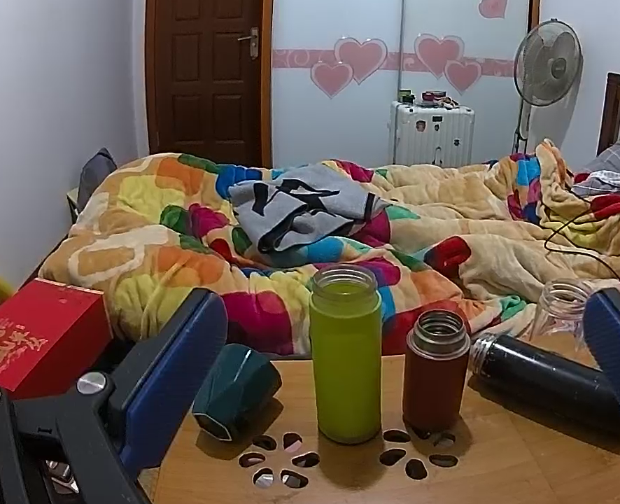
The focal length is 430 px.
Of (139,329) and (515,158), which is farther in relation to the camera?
(515,158)

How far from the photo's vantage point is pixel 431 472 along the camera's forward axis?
14.42 inches

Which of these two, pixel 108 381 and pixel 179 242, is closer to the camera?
pixel 108 381

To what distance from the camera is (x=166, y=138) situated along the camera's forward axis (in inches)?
114.35

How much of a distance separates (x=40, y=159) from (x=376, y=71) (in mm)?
1788

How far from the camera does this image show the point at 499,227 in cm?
96.1

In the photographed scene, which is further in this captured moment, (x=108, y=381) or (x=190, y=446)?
(x=190, y=446)

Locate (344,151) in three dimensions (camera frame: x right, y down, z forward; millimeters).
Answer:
(190, -563, 2370)

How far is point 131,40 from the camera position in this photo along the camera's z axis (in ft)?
8.350

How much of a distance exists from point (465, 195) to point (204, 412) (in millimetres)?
1006

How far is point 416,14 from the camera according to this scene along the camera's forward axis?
201.0 cm

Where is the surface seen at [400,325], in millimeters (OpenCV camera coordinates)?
(148, 126, 711)

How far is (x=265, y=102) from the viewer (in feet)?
7.287

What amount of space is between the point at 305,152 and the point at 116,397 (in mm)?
2370

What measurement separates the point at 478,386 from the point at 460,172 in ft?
3.505

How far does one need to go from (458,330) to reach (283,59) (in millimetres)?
2098

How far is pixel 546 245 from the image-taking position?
0.874 metres

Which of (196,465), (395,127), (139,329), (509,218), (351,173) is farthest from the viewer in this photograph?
(395,127)

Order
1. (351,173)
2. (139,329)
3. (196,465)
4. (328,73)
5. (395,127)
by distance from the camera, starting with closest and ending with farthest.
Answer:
(196,465)
(139,329)
(351,173)
(395,127)
(328,73)

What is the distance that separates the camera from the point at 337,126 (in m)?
2.309

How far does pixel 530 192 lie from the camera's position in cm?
105.4

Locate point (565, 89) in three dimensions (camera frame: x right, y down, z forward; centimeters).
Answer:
(121.0, -75.3, 168.3)

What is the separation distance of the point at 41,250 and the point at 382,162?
1.868 m
